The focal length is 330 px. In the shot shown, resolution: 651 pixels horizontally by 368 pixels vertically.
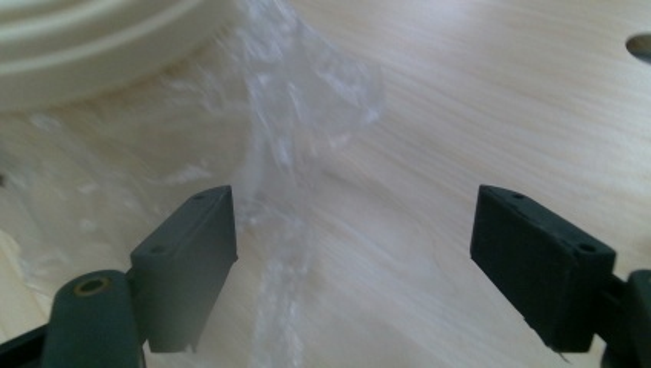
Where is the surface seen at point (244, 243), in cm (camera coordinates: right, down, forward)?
(-4.9, 3.7, 20.5)

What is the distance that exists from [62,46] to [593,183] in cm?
27.5

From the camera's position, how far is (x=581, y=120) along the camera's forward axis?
0.24 metres

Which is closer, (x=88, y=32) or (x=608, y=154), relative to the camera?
(x=88, y=32)

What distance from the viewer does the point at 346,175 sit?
0.23 m

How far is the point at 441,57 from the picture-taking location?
293 mm

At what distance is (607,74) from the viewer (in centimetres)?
26.5

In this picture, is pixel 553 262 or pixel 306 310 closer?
pixel 553 262

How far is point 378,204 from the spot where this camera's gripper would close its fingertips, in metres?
0.10

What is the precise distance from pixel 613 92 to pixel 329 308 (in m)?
0.27

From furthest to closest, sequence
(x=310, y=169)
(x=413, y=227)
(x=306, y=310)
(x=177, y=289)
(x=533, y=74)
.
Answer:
(x=533, y=74)
(x=310, y=169)
(x=413, y=227)
(x=306, y=310)
(x=177, y=289)

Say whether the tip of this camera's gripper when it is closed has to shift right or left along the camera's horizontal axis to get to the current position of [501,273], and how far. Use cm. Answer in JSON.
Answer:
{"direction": "right", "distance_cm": 3.8}

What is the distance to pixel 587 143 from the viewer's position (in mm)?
228

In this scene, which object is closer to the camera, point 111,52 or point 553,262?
point 553,262

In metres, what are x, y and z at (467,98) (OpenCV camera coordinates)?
(0.112, -0.067, 0.261)

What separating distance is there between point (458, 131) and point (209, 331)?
0.684ft

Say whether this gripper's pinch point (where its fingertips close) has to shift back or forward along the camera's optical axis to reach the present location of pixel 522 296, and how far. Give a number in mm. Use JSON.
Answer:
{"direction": "back", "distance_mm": 32}

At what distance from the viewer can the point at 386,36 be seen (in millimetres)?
317

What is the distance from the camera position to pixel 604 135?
23.0cm

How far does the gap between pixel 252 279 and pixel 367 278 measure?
0.07 metres

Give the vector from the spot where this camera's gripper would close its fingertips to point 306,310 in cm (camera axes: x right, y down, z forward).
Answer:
(-1.9, 6.2, 6.8)

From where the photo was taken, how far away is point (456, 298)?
17.8 centimetres

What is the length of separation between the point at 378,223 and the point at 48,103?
166mm

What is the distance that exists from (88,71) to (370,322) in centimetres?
16.2

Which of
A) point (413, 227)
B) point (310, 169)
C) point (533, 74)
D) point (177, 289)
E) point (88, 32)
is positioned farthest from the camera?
point (533, 74)

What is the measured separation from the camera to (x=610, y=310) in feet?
0.21

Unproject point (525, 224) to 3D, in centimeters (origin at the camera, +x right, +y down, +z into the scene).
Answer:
(4.7, 1.0, 7.8)
